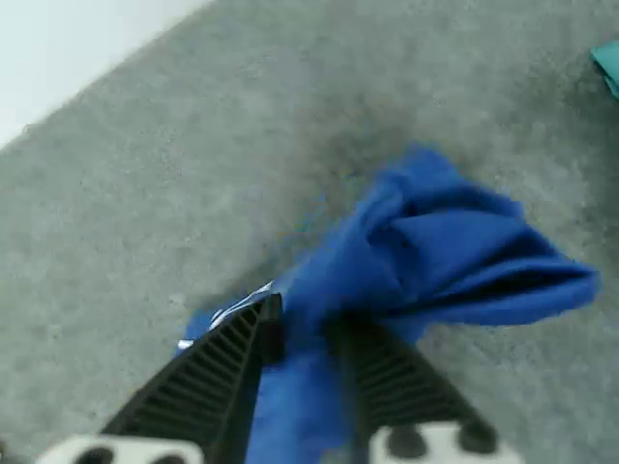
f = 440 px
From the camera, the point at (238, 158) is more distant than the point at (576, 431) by 76 millimeters.
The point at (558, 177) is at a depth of 312 millimeters.
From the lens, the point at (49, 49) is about 344 millimeters away.
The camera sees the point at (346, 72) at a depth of 355 millimeters.
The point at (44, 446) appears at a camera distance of 309 millimeters.
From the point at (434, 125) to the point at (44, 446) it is 368 millimeters.
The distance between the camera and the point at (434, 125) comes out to 334 millimeters.
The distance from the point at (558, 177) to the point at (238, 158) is 237 millimeters.
